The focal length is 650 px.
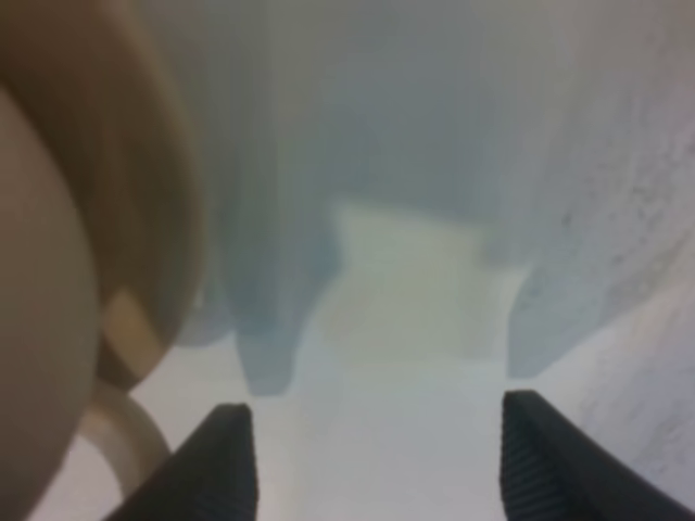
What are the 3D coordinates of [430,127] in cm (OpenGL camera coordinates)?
(1.3, 2.1, -10.3)

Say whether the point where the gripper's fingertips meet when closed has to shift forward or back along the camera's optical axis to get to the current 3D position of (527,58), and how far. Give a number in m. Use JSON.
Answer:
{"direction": "back", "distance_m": 0.024}

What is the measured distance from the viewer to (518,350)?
0.13 m

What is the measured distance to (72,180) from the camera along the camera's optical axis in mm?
106

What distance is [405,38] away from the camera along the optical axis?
0.10m

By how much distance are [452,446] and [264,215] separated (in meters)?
0.07

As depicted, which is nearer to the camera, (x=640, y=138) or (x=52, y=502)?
(x=640, y=138)

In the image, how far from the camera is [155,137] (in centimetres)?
10.3

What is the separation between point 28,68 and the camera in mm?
96

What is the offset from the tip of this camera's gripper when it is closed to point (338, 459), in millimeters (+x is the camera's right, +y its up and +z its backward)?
(-6, -13, -26)

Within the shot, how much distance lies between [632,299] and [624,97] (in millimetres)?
39

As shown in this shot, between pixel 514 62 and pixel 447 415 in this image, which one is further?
pixel 447 415

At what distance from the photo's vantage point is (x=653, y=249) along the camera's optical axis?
0.11 m

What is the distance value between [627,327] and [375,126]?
6.2 cm

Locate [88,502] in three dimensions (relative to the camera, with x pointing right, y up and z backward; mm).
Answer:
(-60, -56, -155)

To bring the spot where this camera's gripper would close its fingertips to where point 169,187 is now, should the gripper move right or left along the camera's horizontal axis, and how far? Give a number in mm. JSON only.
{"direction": "left", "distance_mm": 33}

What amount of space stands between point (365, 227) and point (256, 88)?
30 millimetres

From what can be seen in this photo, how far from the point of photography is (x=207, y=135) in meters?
0.10

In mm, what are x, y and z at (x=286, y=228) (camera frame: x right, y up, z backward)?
(-10, 6, -113)

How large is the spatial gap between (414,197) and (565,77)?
2.9cm

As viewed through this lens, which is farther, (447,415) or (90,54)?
(447,415)

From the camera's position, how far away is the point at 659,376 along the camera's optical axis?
0.13 m

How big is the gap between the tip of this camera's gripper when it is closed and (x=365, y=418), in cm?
1.9

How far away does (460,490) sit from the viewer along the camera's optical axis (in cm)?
15.1

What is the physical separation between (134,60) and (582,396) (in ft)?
0.34
